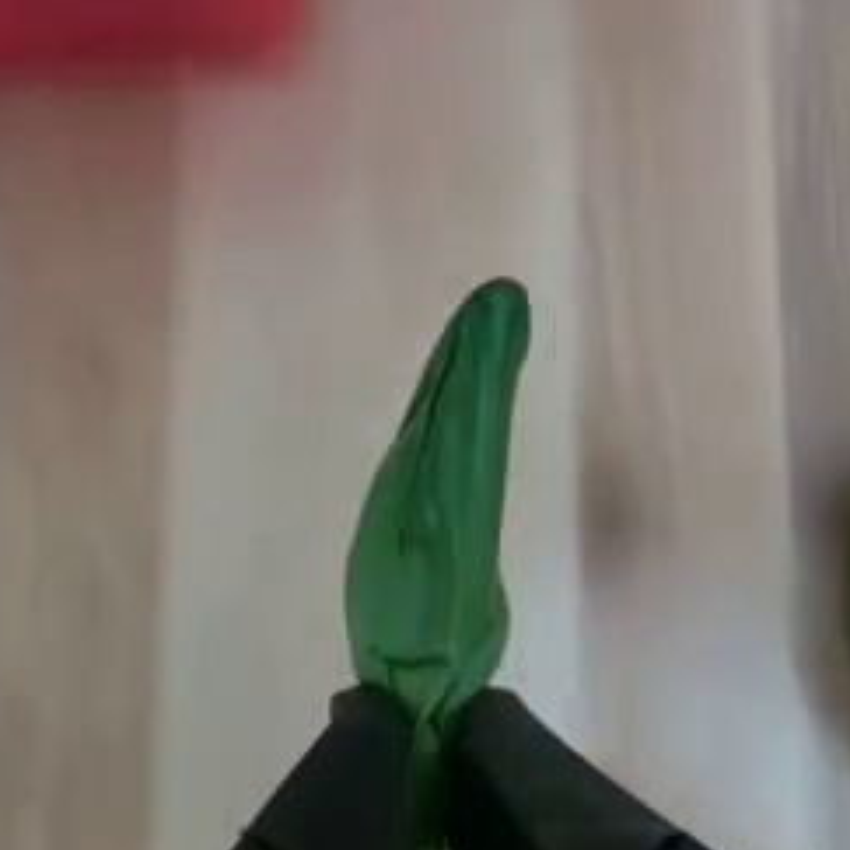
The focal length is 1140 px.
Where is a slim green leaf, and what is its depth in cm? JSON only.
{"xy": [442, 526], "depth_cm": 10.2}
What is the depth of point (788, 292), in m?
0.241
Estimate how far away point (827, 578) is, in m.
0.230
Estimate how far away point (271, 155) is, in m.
0.259
